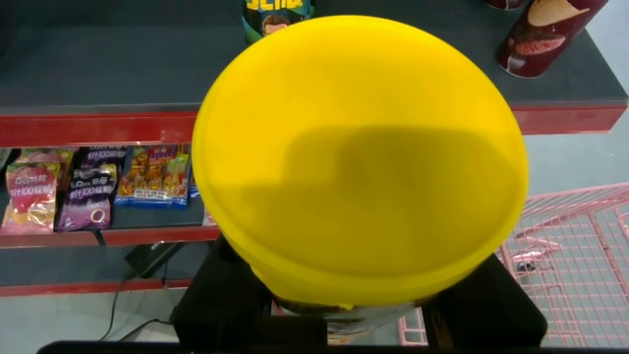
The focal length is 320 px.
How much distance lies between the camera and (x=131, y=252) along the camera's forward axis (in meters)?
1.050

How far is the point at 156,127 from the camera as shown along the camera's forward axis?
37.9 cm

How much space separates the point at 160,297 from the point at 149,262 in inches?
5.95

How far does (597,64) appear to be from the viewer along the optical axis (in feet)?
1.445

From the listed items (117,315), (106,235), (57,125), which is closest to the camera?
(57,125)

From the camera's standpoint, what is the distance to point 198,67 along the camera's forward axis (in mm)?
403

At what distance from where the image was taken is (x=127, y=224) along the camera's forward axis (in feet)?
2.394

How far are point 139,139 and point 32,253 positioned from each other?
102.6cm

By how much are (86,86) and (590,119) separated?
2.096 ft

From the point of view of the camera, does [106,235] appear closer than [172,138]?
No

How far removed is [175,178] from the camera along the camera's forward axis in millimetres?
748

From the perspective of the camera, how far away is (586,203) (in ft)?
2.143

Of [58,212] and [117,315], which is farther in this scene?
[117,315]

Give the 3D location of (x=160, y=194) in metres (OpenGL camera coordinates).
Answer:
(-0.349, -0.030, -0.731)

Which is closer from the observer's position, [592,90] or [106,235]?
[592,90]

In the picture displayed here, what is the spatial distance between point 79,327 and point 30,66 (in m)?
1.022

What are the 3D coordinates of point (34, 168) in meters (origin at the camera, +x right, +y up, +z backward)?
(-0.640, 0.029, -0.737)

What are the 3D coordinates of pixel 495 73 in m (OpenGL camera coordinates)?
(0.236, 0.141, -0.422)

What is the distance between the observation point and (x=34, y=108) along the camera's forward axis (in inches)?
14.41

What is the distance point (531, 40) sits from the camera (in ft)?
1.252

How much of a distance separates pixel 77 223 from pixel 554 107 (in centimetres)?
90.7

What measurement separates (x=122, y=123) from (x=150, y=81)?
0.203 ft

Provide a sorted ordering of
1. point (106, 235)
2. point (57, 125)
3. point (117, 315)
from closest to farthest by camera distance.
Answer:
point (57, 125) < point (106, 235) < point (117, 315)
